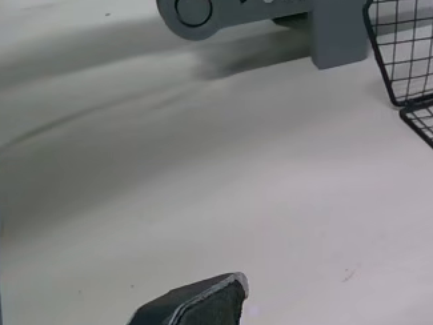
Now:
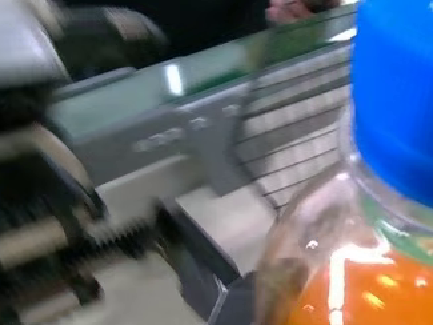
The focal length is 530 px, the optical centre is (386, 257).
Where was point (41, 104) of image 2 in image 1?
out of view
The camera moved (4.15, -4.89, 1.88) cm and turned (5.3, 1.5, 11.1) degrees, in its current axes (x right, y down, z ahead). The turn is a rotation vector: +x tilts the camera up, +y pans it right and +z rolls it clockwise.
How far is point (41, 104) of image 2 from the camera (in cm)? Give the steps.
Match in image 1: out of view, so can't triangulate
Depth ≈ 13.3 cm
